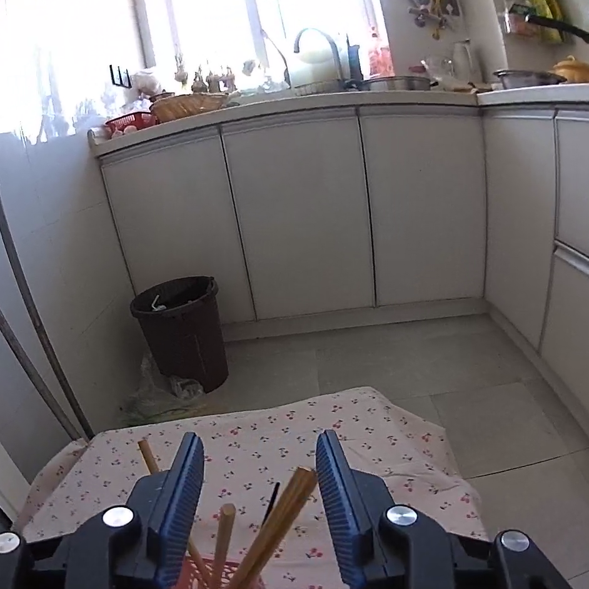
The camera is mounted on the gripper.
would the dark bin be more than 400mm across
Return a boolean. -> false
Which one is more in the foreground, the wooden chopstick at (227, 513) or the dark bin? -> the wooden chopstick
